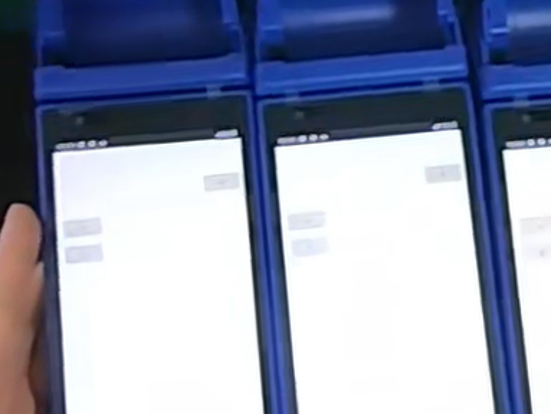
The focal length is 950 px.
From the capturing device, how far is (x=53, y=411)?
0.330m

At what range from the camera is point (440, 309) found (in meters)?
0.336

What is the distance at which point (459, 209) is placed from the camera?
342 millimetres

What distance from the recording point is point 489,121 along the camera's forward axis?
34.4cm

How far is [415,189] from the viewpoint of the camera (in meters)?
0.345

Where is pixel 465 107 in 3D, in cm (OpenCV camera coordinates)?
(7.0, -3.7, 34.6)

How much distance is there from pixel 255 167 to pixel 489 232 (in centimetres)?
8.8

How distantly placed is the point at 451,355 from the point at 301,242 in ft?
0.220

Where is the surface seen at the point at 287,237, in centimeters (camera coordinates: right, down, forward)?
(0.4, 1.1, 34.3)

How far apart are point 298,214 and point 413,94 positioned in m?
0.062

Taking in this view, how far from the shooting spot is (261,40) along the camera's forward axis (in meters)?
0.355

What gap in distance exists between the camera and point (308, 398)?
0.332 meters

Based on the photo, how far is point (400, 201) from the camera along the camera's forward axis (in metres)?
0.345

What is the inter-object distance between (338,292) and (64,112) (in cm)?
12.0

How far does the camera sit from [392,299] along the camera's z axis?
1.112ft

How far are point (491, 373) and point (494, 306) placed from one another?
2.3cm

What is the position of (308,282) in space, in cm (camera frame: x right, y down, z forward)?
(1.2, 2.7, 34.0)
